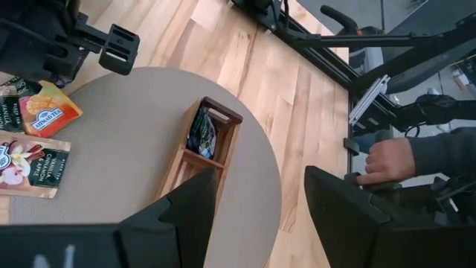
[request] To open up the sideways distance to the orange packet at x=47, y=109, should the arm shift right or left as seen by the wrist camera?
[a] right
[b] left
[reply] a
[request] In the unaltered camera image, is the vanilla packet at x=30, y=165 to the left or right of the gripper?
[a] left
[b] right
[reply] a
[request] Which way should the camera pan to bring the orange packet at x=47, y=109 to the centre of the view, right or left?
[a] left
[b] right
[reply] a
